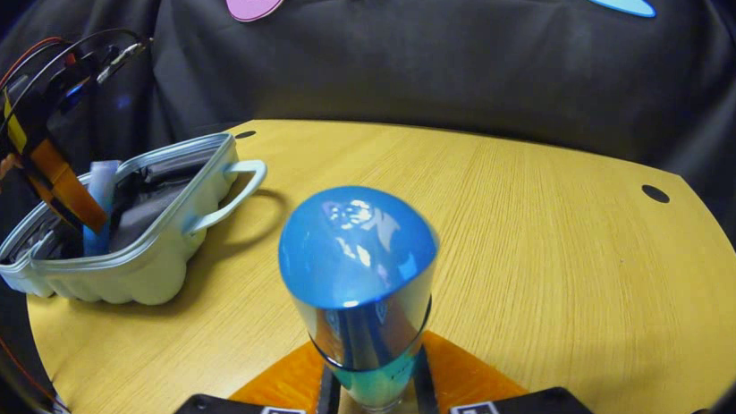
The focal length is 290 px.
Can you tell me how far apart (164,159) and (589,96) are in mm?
765

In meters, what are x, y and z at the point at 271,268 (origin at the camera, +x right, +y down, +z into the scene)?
(-0.090, 0.064, 0.249)

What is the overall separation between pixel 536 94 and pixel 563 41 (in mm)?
138

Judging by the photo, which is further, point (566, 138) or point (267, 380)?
point (566, 138)

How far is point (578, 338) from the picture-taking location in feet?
0.474

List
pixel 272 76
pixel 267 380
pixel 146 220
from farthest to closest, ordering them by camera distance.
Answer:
1. pixel 272 76
2. pixel 146 220
3. pixel 267 380

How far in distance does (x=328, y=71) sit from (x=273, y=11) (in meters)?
0.237

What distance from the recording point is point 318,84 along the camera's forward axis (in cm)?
57.9

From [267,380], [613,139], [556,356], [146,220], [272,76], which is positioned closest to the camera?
[267,380]

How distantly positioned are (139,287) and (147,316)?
5.0 centimetres

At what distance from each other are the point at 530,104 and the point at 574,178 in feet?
0.619

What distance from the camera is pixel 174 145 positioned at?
1.274ft

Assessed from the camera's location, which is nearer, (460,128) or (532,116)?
(532,116)

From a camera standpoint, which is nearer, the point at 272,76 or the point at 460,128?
the point at 460,128

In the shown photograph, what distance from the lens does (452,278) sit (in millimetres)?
219

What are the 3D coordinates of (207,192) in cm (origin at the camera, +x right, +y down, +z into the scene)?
(-18.0, -1.9, 28.6)

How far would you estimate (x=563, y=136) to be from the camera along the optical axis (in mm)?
436

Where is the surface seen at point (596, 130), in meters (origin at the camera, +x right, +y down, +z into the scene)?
(0.431, -0.170, 0.394)

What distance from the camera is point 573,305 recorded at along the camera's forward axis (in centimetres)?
17.1

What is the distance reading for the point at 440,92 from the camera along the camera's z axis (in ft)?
1.616

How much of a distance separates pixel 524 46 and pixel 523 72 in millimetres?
58

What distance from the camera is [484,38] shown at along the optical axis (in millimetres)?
396

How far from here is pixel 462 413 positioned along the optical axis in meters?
0.060
